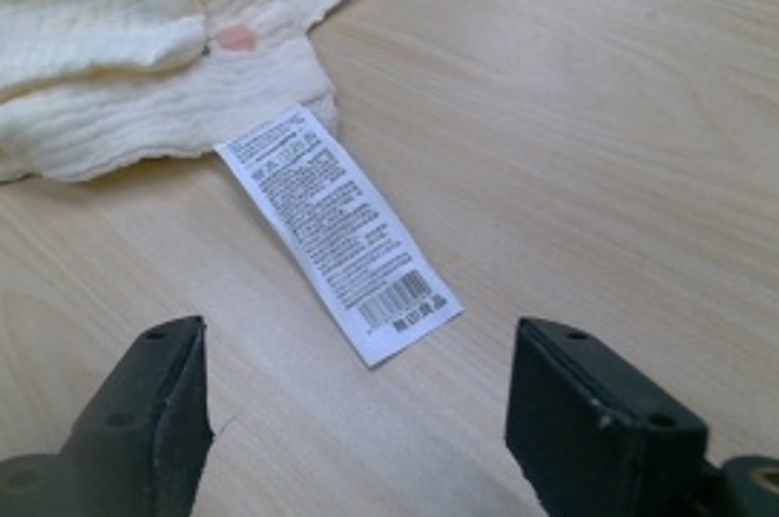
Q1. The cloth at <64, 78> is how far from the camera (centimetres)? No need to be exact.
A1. The camera is 20 cm from the cloth at <64, 78>.

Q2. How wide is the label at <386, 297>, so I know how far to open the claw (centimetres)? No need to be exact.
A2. It's about 3 cm across.

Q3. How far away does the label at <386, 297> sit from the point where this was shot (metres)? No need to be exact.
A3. Depth: 0.16 m.

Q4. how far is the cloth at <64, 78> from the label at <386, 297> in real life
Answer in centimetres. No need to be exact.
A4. Estimated: 13 cm.

